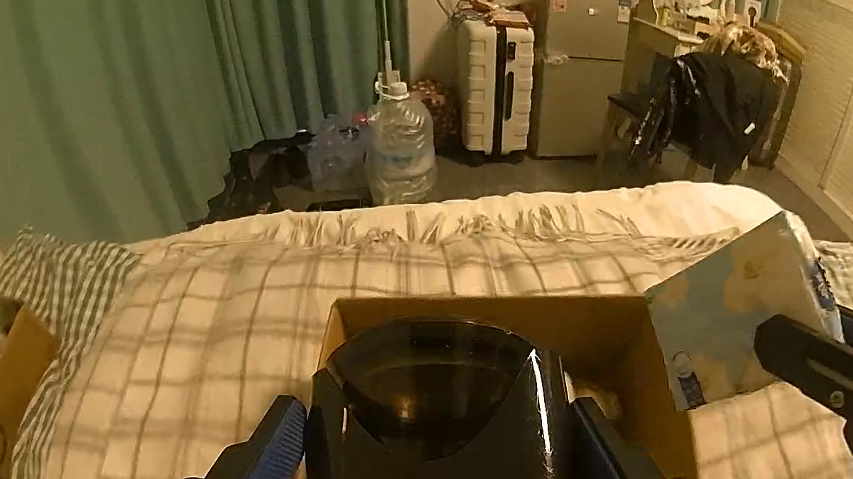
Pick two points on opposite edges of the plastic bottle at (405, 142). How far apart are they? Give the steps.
Actual size: about 23.5 cm
Endpoints: (370, 142), (433, 142)
Size in the image = 433 - 370 = 63 px
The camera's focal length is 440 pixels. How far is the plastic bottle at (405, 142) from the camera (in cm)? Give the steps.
Distance from the camera = focal length * actual size / size in the image = 440 * 23.5 / 63 = 164.1 cm
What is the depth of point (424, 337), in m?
0.10
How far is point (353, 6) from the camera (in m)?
1.74
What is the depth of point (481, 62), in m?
1.56
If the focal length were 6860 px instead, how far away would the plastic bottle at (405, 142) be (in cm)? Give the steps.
Distance from the camera = focal length * actual size / size in the image = 6860 * 23.5 / 63 = 2558.9 cm
